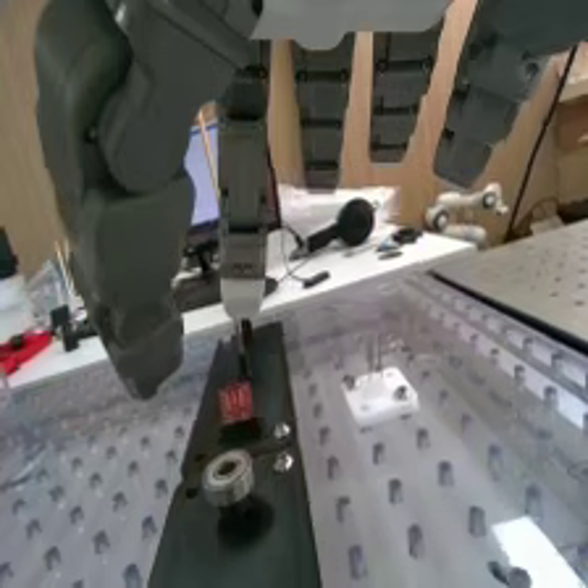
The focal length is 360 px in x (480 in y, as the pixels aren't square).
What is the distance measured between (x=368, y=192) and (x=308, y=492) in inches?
42.17

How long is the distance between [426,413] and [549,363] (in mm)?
81

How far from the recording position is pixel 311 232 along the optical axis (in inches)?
44.00

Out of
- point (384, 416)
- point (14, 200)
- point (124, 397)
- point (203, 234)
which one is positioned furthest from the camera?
point (14, 200)

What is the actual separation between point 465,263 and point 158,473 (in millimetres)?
368

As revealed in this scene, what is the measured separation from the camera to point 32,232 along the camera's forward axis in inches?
97.07

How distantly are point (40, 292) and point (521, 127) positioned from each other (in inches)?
120.96

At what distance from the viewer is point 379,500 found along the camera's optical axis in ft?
0.52

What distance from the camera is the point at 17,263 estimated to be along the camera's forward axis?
1198 mm

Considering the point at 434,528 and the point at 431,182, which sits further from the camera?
the point at 431,182

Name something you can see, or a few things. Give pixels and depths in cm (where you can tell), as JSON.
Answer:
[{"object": "black plate", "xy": [292, 460], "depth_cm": 18.3}, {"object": "metal ring-shaped bearing", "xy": [229, 479]}]

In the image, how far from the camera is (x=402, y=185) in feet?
8.13

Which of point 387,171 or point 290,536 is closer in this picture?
point 290,536

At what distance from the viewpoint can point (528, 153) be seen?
271.0 centimetres

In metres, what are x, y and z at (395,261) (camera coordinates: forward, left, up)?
(0.779, -0.210, 0.052)

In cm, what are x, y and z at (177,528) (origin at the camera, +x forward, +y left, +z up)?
(16.2, 5.5, -8.1)

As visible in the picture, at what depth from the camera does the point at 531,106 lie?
266.2cm

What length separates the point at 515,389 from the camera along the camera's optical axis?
20.0cm
